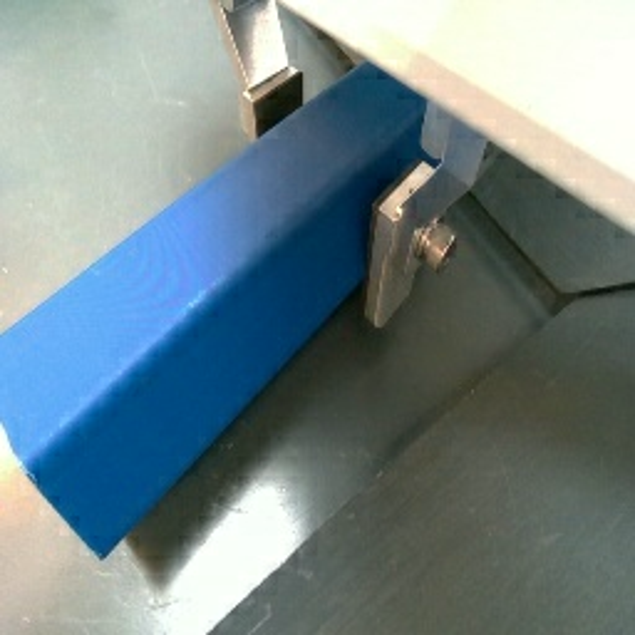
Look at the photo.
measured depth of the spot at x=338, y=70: 218 millimetres
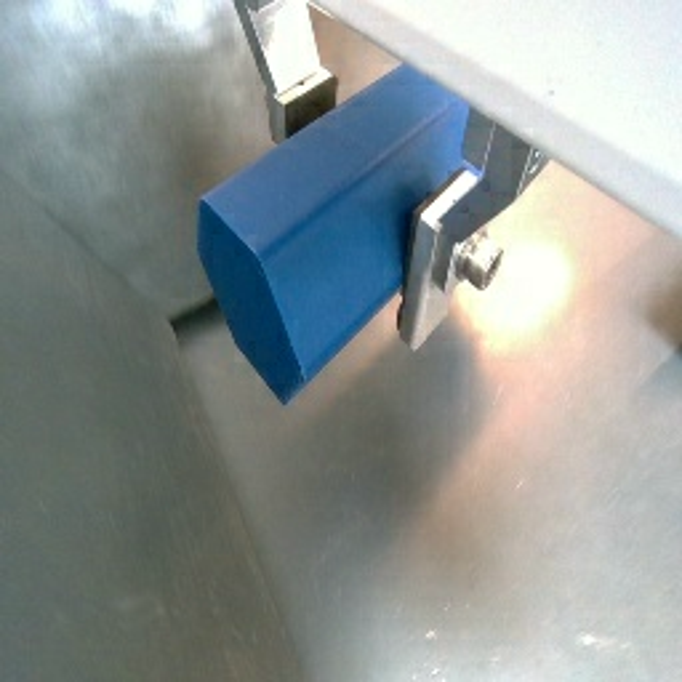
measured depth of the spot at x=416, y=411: 182 millimetres
